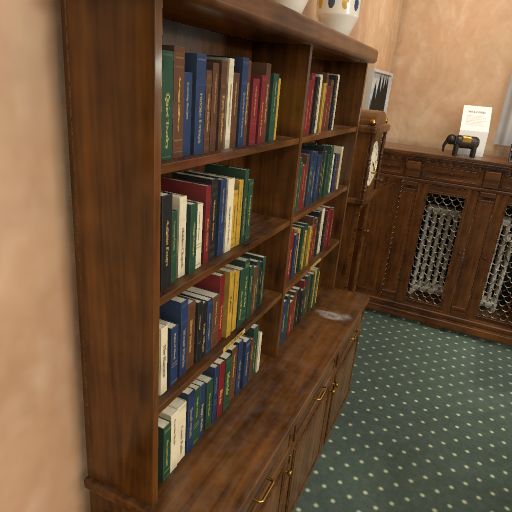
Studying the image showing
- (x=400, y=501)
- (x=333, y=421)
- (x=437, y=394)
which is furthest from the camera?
(x=437, y=394)

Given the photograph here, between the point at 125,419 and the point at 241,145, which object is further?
the point at 241,145

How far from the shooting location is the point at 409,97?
4.24 metres

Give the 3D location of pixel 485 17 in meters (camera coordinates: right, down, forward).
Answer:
(1.887, -1.961, 3.829)

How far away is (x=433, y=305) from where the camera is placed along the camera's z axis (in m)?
4.20

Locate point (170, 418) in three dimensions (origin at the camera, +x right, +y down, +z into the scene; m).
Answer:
(-0.249, 0.473, 1.356)

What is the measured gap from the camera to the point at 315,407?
209.9 cm

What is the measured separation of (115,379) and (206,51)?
3.323 ft

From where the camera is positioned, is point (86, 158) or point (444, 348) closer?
point (86, 158)

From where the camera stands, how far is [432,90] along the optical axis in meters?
4.15

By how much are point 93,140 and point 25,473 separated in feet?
2.81

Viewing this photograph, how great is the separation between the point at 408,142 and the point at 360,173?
1.70m

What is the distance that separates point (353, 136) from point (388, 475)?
1853mm

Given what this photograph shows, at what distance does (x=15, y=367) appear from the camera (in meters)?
1.08

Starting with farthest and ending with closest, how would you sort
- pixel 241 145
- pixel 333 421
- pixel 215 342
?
1. pixel 333 421
2. pixel 215 342
3. pixel 241 145

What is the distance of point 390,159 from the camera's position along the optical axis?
3997mm

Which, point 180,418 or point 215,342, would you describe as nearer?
point 180,418

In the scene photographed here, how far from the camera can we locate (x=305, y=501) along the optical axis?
7.657 feet

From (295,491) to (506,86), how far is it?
11.882 feet

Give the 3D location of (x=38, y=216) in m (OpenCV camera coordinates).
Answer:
(-0.490, -0.089, 1.049)

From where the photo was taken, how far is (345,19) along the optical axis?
2.06 m

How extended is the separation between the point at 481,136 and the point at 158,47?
11.860ft

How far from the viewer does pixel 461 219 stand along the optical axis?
3891 mm
